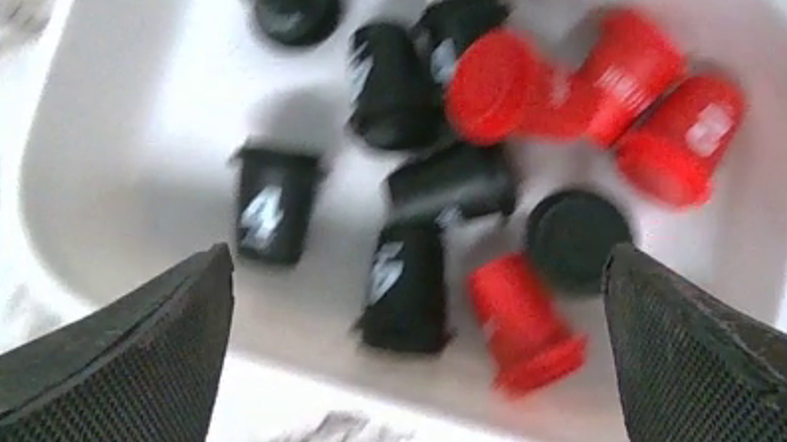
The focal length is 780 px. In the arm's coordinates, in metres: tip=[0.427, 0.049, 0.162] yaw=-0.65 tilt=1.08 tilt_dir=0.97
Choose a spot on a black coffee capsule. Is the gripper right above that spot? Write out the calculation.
Black coffee capsule: pixel (407, 300)
Going straight down, the gripper lands at: (446, 300)
Gap right in the image ~ -0.012 m
Gap up in the image ~ 0.000 m
Image right, in the arm's axes = (cos(yaw), sin(yaw)) = (cos(-0.65), sin(-0.65)) = (0.796, -0.605)
Image up, in the arm's axes = (-sin(yaw), cos(yaw)) = (0.605, 0.796)
Move = gap right * image right + gap up * image up = -0.012 * (0.796, -0.605) + 0.000 * (0.605, 0.796) = (-0.010, 0.007) m
New position = tip + move = (0.427, 0.049) + (-0.010, 0.007) = (0.417, 0.056) m
Length of the move = sqrt((-0.010)**2 + 0.007**2) = 0.012 m
Lined up (within 0.02 m)? 0.012 < 0.02, so yes
